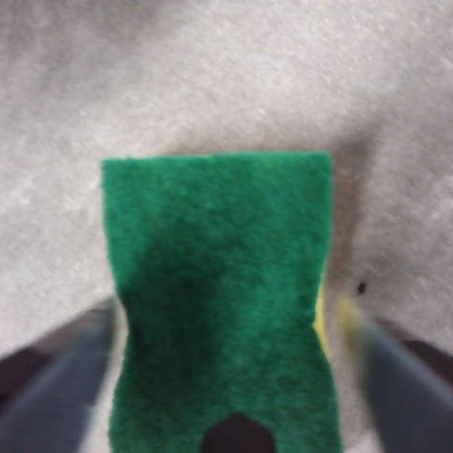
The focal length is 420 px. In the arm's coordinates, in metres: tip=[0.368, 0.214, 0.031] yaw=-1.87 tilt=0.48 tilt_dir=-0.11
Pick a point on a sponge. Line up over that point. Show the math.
Sponge: at (218, 238)
Where the gripper would land: (230, 307)
Gap right in the picture: about -0.001 m
Gap up in the picture: about 0.021 m
Picture right, in the arm's axes = (cos(yaw), sin(yaw)) = (cos(-1.87), sin(-1.87)) = (-0.295, -0.956)
Picture up, in the arm's axes = (-sin(yaw), cos(yaw)) = (0.956, -0.295)
Move = gap right * picture right + gap up * picture up = -0.001 * (-0.295, -0.956) + 0.021 * (0.956, -0.295) = (0.020, -0.005) m
Goal = tip + move = (0.368, 0.214) + (0.020, -0.005) = (0.388, 0.209) m
Distance to move = sqrt(0.020^2 + (-0.005)^2) = 0.021 m
Lined up before the move (within 0.02 m)? 0.021 >= 0.02, so no
